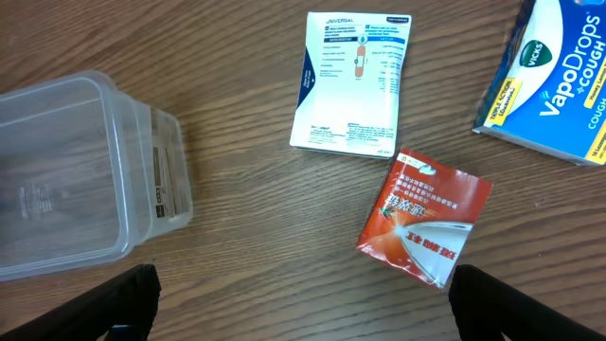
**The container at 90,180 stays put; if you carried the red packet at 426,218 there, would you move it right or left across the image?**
Left.

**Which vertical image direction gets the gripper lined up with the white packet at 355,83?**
Up.

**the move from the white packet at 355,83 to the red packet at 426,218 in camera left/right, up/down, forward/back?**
Right by 0.052m, down by 0.102m and back by 0.006m.

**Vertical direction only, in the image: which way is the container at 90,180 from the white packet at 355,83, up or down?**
Down.

